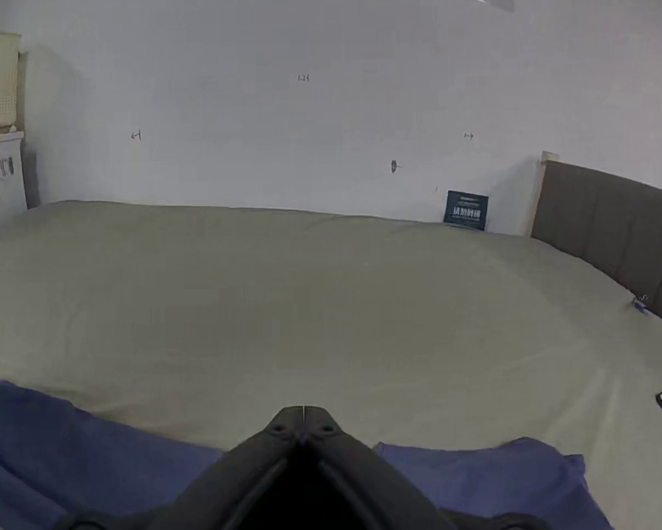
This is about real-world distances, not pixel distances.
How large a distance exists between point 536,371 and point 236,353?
39.2cm

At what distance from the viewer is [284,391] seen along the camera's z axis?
30.4 cm

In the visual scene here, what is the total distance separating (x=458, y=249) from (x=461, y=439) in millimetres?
627

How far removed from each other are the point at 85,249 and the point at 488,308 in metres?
0.85

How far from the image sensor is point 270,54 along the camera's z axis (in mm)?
908

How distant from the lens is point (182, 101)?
0.95m

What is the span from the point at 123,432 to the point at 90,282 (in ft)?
1.23

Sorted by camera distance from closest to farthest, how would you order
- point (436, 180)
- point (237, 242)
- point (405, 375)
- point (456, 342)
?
point (405, 375), point (456, 342), point (237, 242), point (436, 180)

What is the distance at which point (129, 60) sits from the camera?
86.8cm

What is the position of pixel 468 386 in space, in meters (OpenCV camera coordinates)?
(0.164, 0.141, 0.330)

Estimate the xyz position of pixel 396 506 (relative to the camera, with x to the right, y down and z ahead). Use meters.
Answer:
(0.015, 0.050, 0.052)

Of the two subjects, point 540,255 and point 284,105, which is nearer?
point 540,255

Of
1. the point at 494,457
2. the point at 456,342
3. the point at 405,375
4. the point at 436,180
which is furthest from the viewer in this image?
the point at 436,180

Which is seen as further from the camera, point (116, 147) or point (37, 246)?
point (116, 147)

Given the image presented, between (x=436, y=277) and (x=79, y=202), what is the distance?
137.5 centimetres

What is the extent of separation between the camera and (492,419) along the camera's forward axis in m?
0.28

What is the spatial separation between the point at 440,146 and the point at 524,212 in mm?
454

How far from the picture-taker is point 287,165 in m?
1.06

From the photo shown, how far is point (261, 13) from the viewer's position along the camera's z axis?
0.84 meters

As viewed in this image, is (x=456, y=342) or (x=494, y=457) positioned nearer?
(x=494, y=457)

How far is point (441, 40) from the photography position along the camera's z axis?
35.08 inches

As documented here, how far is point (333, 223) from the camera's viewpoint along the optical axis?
0.93 meters

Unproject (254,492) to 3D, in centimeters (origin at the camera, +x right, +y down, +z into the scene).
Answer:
(-1.6, 5.2, 5.8)
